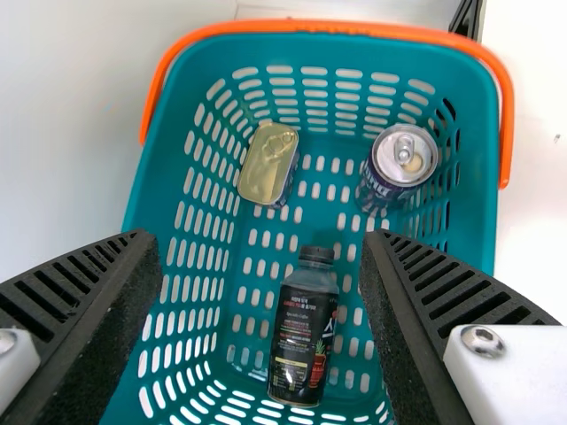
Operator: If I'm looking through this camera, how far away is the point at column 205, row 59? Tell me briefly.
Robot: Around 12.0in.
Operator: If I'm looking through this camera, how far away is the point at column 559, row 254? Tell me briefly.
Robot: Around 10.7in.
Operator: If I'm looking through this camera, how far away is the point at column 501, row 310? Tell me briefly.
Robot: Around 3.0in.
